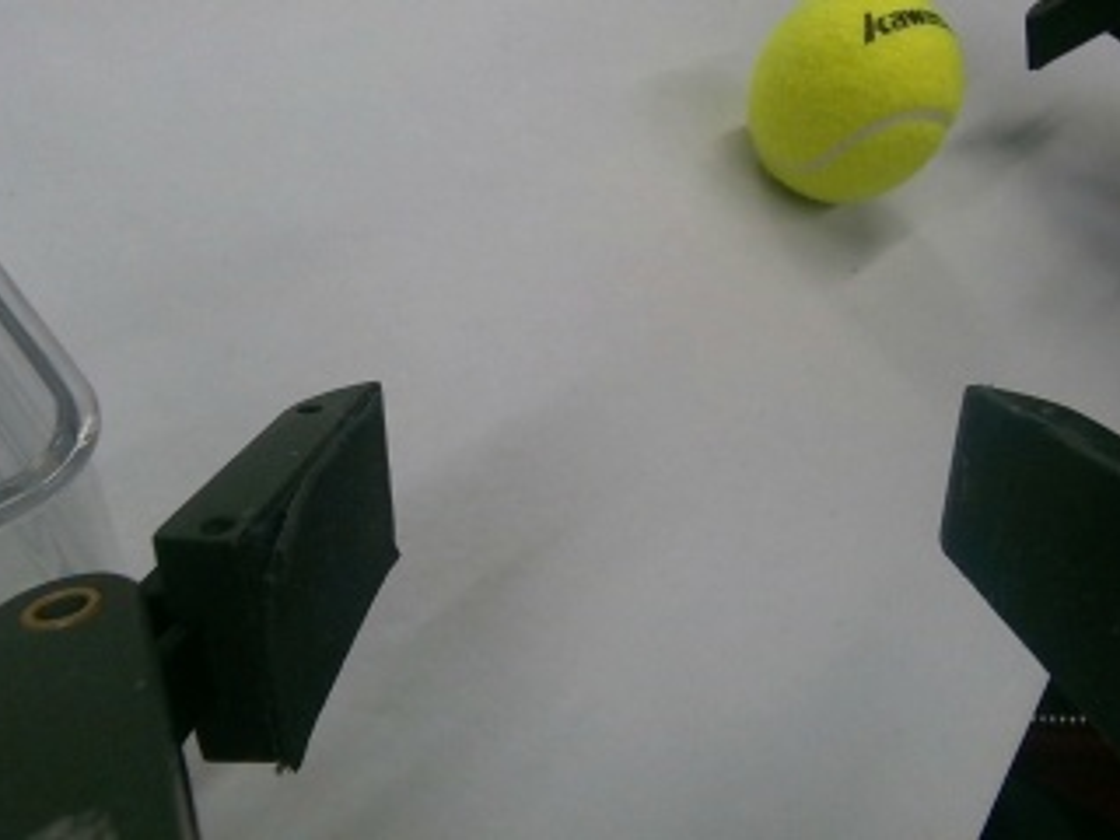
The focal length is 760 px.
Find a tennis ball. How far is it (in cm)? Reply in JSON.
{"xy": [855, 78], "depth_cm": 21.7}
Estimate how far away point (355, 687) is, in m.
0.141
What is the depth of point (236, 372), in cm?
16.5
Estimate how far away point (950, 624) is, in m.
0.195
